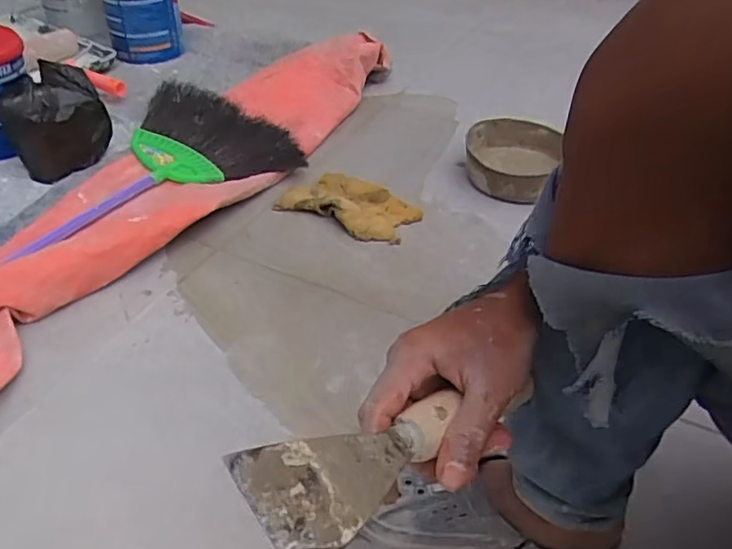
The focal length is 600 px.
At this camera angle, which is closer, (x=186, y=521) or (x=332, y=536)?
(x=332, y=536)

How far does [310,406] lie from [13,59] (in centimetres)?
77.6

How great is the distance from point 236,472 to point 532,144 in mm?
985

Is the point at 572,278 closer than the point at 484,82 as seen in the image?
Yes

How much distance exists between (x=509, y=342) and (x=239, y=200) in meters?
0.66

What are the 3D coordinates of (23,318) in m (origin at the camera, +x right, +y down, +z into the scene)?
(-0.423, 0.054, 0.716)

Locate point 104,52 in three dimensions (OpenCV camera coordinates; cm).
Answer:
(-58.9, -50.1, 131.8)

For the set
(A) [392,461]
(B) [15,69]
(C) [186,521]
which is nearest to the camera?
(A) [392,461]

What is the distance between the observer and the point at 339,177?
1.03m

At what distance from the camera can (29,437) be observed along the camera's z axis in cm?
60.7

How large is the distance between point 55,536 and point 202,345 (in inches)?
10.30

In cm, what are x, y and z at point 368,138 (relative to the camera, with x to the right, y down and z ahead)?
(0.4, -26.9, 118.6)

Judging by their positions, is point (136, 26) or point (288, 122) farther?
point (136, 26)

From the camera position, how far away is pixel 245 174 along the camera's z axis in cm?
99.7

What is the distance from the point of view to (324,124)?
3.912 feet

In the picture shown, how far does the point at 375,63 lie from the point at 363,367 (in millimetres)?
891

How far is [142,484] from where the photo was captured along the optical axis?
0.58 metres

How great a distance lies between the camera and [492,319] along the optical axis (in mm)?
368

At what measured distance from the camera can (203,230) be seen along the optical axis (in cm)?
88.4

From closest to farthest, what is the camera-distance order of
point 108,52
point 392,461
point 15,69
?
point 392,461 → point 15,69 → point 108,52

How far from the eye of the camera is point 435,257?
2.923ft

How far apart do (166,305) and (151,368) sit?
0.367 ft

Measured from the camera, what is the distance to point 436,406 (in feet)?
1.14
